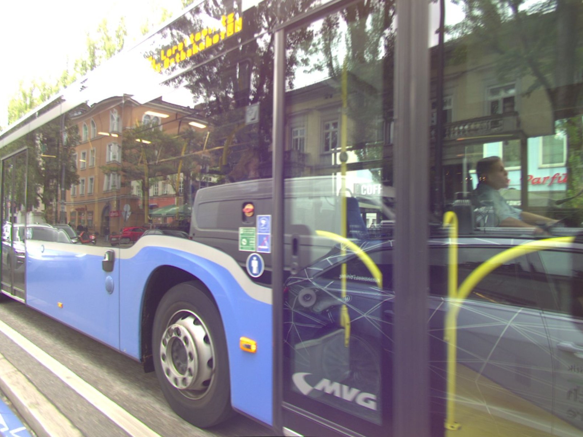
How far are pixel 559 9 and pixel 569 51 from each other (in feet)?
0.42

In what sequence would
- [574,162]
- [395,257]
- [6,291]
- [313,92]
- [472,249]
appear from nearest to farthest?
1. [574,162]
2. [313,92]
3. [472,249]
4. [395,257]
5. [6,291]

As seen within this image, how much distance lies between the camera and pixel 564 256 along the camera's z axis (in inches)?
75.5

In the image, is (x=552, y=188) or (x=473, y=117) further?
(x=473, y=117)

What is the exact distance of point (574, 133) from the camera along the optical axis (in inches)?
44.6

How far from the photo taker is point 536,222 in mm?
1266

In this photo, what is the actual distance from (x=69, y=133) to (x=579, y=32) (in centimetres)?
445

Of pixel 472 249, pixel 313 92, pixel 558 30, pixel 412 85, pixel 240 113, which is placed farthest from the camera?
pixel 472 249

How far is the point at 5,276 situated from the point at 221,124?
504cm

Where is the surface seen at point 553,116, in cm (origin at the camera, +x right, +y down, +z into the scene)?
(79, -30, 113)

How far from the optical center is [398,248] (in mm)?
3846

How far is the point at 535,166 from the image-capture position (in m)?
1.11

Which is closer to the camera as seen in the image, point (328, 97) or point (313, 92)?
point (328, 97)

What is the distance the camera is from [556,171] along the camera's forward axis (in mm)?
1192

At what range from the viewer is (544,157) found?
1.12m

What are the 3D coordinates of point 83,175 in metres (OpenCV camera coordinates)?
(-3.19, -0.64, 5.43)

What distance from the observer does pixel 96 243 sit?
3.15 metres

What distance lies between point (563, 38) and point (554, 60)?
7 centimetres

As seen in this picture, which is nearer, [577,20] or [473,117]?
[577,20]

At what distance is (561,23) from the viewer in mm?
1149

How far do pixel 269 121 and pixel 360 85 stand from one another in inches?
26.9

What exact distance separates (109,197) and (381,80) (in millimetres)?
2556

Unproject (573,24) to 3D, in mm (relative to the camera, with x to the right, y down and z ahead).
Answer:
(836, -561, 1114)
